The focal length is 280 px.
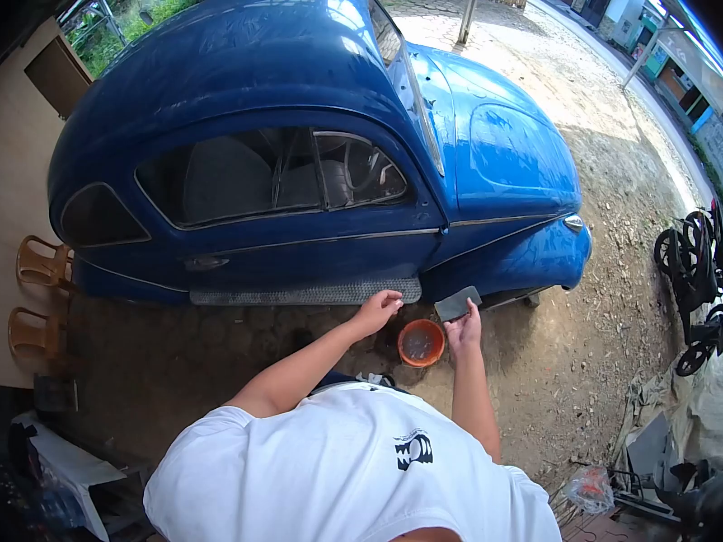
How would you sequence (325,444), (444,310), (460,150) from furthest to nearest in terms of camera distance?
(460,150)
(444,310)
(325,444)

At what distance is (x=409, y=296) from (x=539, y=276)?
0.66 metres

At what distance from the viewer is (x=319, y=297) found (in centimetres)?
141.7

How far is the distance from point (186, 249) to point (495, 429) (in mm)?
1016

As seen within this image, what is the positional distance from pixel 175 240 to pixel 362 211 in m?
0.62

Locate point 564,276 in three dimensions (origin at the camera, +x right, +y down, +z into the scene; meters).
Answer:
(0.946, 0.016, 1.040)

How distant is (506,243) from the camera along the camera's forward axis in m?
1.02

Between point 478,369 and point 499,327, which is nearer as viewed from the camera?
point 478,369

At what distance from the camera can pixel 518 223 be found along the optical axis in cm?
95.9

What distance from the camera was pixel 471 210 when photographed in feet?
2.80

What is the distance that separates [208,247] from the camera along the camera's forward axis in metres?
0.83

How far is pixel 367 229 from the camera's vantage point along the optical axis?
32.63 inches

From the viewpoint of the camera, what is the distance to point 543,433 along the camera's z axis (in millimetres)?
1299

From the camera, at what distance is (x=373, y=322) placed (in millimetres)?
558

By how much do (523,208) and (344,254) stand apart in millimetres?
770

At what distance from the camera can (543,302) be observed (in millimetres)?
1575

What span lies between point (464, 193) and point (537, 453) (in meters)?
1.72

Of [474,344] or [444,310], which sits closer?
[474,344]

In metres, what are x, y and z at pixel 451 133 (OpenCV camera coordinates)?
(0.305, -0.472, 0.829)

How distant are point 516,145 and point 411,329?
1010 millimetres

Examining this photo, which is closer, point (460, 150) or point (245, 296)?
point (460, 150)

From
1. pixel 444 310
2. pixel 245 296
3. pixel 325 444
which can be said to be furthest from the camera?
pixel 245 296

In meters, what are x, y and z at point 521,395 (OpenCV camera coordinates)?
(1.005, 0.767, 1.394)
